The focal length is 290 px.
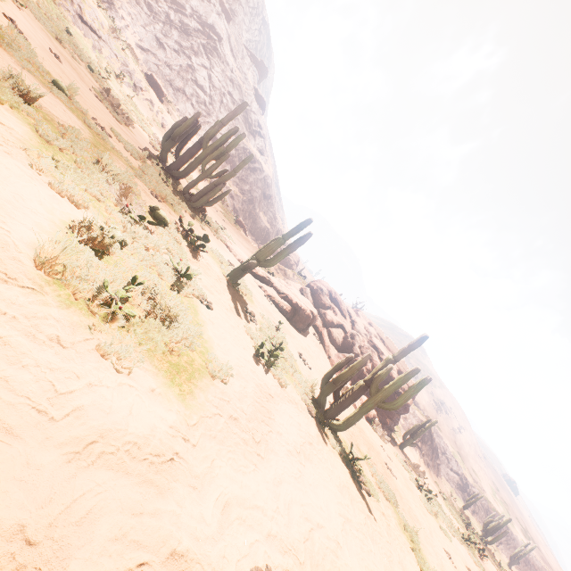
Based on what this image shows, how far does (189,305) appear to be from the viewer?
5.48 meters

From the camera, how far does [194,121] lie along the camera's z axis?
14.0 meters

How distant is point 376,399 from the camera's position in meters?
7.77

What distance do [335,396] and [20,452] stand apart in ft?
26.8

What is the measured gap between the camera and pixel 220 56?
150 ft

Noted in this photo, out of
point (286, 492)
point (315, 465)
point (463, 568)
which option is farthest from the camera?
point (463, 568)

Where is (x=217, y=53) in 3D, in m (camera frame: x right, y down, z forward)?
(-10.74, -36.56, 44.91)

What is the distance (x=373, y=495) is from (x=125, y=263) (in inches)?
312

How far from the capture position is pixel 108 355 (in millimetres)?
2789

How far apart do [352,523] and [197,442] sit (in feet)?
12.9

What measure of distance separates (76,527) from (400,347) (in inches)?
3174

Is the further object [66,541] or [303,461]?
[303,461]

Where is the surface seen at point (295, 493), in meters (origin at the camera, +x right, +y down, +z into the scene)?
(0.15, 3.00, 4.12)

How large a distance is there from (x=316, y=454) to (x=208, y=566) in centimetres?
403

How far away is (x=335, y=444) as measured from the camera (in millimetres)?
7391

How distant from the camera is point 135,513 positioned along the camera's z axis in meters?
2.03

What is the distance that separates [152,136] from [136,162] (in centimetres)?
1259

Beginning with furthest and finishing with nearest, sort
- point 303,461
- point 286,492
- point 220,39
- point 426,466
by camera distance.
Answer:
point 220,39, point 426,466, point 303,461, point 286,492

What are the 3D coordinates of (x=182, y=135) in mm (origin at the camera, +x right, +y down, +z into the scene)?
(-5228, -7627, 14484)

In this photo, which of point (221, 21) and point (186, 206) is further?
point (221, 21)

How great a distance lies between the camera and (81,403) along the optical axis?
88.1 inches

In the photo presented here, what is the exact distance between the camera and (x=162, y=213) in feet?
23.4

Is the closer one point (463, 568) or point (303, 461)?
point (303, 461)
